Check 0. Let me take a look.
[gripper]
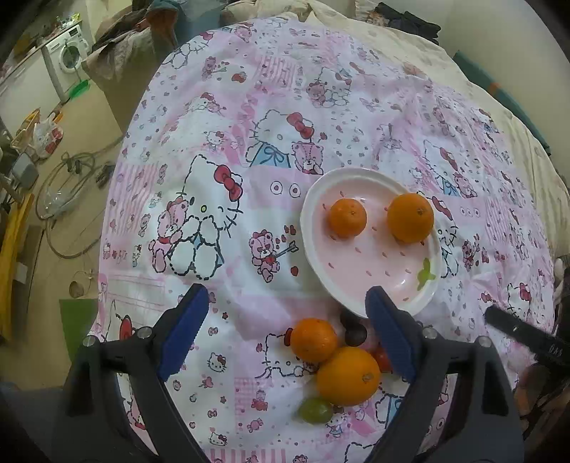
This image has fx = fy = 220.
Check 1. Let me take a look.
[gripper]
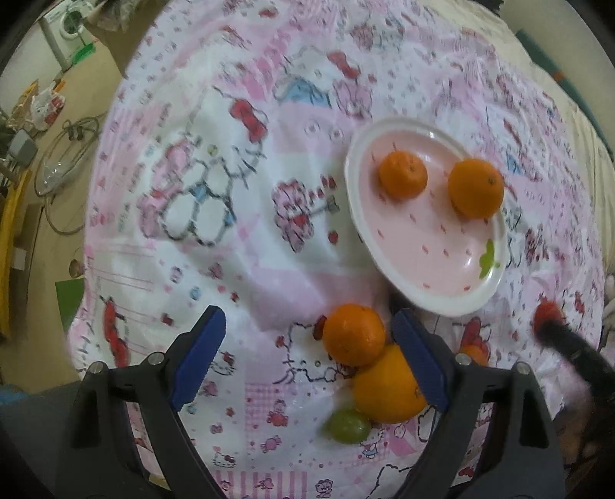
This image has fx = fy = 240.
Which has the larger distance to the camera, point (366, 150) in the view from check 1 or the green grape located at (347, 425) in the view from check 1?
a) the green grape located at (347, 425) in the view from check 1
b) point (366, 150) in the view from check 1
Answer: b) point (366, 150) in the view from check 1
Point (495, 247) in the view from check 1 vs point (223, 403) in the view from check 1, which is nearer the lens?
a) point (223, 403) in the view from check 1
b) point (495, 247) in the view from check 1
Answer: a) point (223, 403) in the view from check 1
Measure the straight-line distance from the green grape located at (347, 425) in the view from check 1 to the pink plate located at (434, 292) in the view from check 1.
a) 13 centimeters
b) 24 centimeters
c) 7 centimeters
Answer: a) 13 centimeters
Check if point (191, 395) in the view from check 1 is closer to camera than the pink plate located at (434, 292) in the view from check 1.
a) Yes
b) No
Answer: a) Yes
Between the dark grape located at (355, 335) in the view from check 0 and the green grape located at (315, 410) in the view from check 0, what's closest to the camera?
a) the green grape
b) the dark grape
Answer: a) the green grape
